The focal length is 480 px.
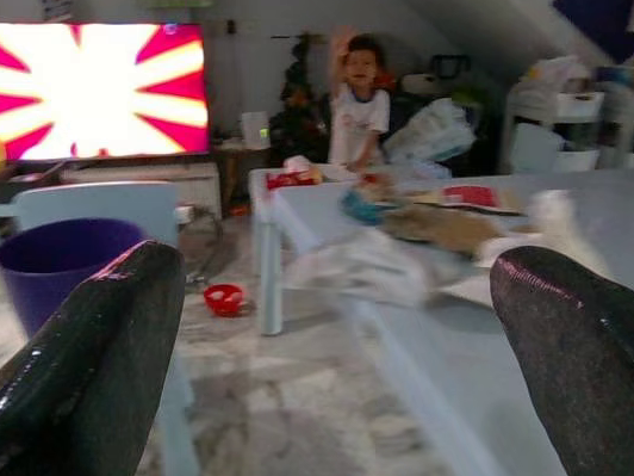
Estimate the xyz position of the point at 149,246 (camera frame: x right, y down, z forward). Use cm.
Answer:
(-3.3, 0.2, 9.3)

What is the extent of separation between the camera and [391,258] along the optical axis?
19.25 inches

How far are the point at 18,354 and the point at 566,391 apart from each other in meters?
0.081

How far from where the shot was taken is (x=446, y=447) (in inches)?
12.50

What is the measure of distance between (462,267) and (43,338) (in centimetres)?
46.2

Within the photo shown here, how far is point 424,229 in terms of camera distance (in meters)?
0.559

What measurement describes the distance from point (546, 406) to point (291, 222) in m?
0.575

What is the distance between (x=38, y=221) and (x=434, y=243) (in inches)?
37.29

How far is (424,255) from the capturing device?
506mm

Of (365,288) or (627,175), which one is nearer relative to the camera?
(365,288)

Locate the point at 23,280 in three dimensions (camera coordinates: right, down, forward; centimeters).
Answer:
(-50.5, 7.3, 81.4)

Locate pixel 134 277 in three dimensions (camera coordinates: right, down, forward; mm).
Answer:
(-29, 6, 76)

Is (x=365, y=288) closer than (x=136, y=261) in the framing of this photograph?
No

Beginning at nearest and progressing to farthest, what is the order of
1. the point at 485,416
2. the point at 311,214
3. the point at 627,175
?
the point at 485,416
the point at 311,214
the point at 627,175

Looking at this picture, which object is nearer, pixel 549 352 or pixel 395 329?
pixel 549 352

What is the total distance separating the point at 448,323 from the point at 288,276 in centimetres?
16.4

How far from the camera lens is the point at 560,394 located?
0.081 m

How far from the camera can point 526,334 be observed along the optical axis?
9.2cm

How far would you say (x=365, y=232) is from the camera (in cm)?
55.1

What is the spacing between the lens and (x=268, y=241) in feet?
4.962

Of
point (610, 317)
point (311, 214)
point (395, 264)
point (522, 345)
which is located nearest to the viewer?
point (610, 317)

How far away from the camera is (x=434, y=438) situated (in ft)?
1.085

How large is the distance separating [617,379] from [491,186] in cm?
82.8
